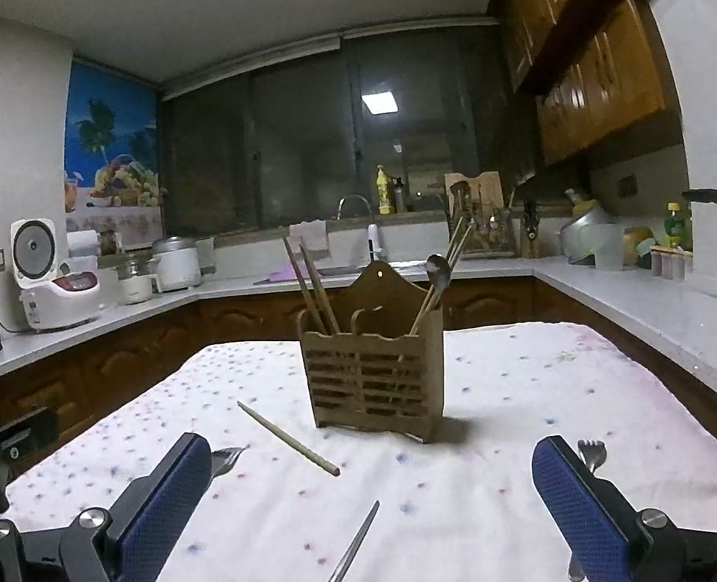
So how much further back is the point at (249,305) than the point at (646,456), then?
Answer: ~1.35 meters
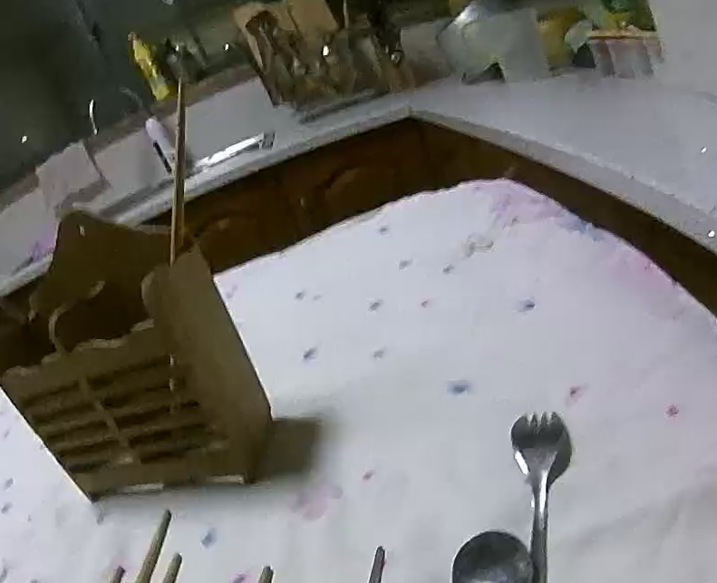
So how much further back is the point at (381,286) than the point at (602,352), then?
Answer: ~0.18 meters
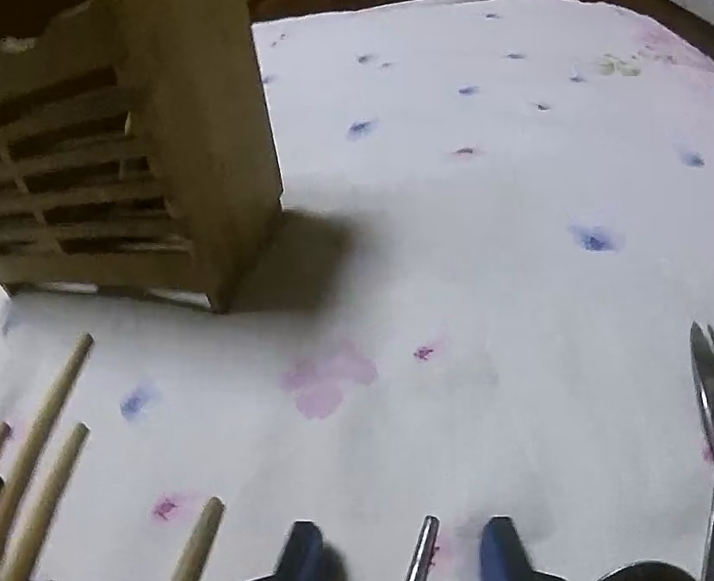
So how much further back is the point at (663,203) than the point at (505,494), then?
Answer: ~0.08 meters
